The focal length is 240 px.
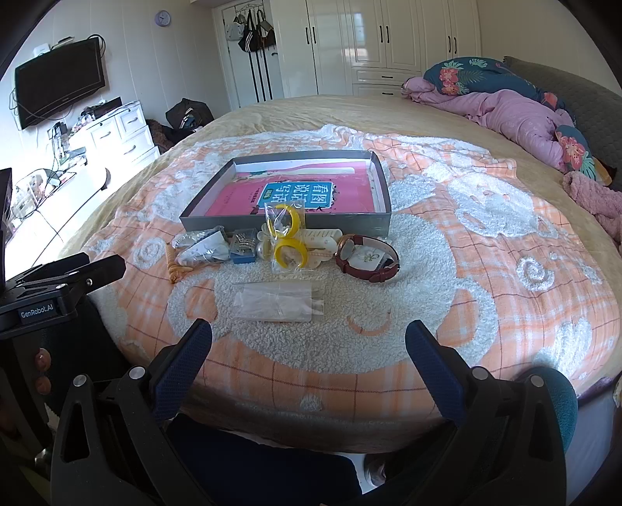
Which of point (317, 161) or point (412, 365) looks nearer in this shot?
point (412, 365)

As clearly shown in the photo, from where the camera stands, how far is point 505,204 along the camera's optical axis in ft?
1.104

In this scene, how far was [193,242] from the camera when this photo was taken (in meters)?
0.307

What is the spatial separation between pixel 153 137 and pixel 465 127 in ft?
6.601

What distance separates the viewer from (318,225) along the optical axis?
302mm

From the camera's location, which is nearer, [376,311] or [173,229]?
[376,311]

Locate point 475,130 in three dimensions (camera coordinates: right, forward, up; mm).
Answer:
(756, 774, 571)

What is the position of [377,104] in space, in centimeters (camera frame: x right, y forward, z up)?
(37.9, 109.7, 84.0)

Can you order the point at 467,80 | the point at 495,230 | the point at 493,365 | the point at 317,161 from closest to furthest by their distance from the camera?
the point at 493,365
the point at 495,230
the point at 317,161
the point at 467,80

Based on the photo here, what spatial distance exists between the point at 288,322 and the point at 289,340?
18 millimetres

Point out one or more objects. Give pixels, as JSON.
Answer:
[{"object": "wall clock", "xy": [162, 17]}, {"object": "purple quilt", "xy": [517, 113]}, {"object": "television", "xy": [60, 81]}]

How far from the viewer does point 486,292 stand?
210mm

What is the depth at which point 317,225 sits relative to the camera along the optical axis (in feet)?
0.987

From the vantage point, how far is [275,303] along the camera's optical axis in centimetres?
23.0

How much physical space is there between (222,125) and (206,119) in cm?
130.2

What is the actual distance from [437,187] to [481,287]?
24.5 centimetres

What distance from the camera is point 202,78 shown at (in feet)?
7.080

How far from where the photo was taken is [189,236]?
0.315 metres
